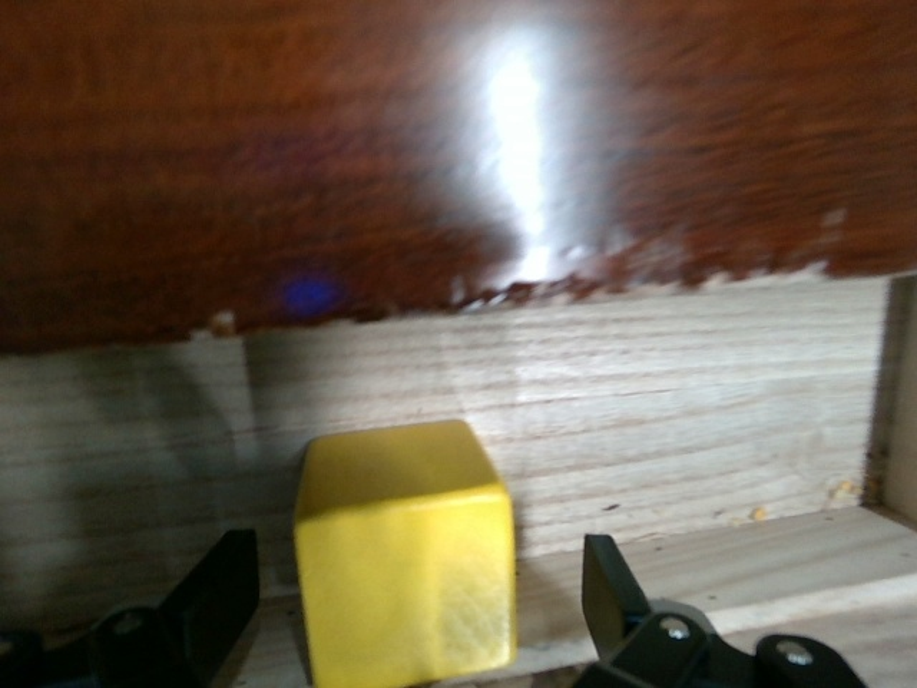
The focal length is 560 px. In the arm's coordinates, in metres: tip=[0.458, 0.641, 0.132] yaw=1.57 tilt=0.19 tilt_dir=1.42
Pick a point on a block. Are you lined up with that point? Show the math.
Block: pixel (404, 565)
Where the gripper would land: (425, 548)
Gap right in the image ≈ -0.010 m
Gap up in the image ≈ 0.015 m (measured parallel to the ground, though from here the point appears below the landing spot)
Image right, in the arm's axes = (cos(yaw), sin(yaw)) = (cos(1.57), sin(1.57)) = (0.001, 1.000)
Image up, in the arm's axes = (-sin(yaw), cos(yaw)) = (-1.000, 0.001)
Move = gap right × image right + gap up × image up = -0.010 × (0.001, 1.000) + 0.015 × (-1.000, 0.001) = (-0.015, -0.010) m
New position = tip + move = (0.458, 0.641) + (-0.015, -0.010) = (0.443, 0.631) m
Length of the move = √((-0.015)² + (-0.010)²) = 0.018 m
Lined up (within 0.02 m)? 0.018 < 0.02, so yes
